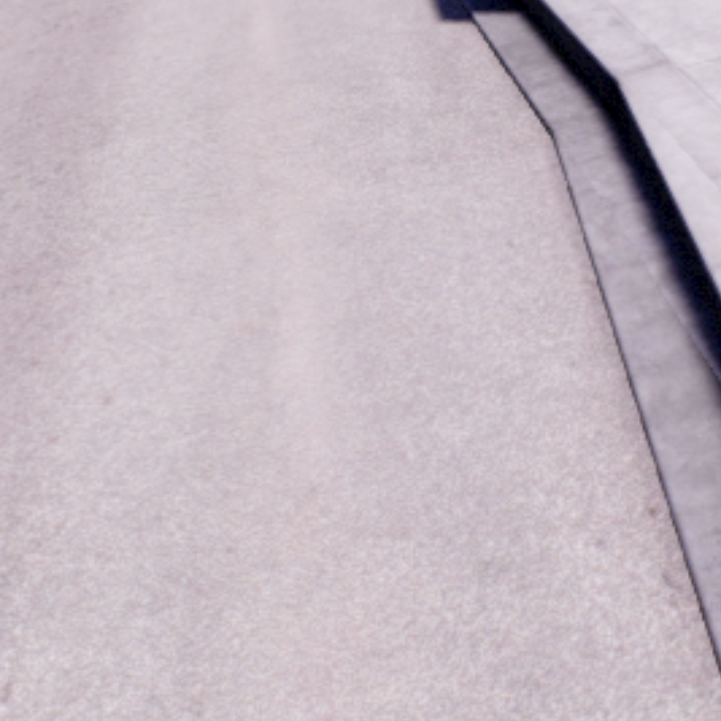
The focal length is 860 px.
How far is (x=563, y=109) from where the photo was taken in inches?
183

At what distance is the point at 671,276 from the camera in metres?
3.52

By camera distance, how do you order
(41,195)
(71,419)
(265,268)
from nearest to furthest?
(71,419), (265,268), (41,195)

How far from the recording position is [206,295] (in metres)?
4.53

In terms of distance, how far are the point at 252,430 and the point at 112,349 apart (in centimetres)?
105

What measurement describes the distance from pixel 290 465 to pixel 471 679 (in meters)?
1.13

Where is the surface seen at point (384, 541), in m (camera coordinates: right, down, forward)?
(0.11, 0.59, 3.23)

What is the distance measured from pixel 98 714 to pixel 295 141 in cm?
331

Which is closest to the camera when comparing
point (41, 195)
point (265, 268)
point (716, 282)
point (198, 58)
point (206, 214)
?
point (716, 282)

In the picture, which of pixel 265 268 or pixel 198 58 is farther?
pixel 198 58

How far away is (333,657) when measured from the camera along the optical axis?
3009 mm

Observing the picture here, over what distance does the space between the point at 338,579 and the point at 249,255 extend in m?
2.02

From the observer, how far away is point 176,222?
511cm

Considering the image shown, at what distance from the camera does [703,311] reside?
11.0 ft

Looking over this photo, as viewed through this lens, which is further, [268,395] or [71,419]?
[71,419]

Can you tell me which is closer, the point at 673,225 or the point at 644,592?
the point at 644,592

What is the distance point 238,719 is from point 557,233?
2.32 metres

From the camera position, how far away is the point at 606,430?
127 inches

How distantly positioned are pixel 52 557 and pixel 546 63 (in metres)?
3.66

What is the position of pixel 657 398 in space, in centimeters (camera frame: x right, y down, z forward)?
(109, 14, 315)

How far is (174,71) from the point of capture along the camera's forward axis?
264 inches

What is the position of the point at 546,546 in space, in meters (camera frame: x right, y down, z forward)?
(0.63, 0.59, 3.00)

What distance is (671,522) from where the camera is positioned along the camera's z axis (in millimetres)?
2897
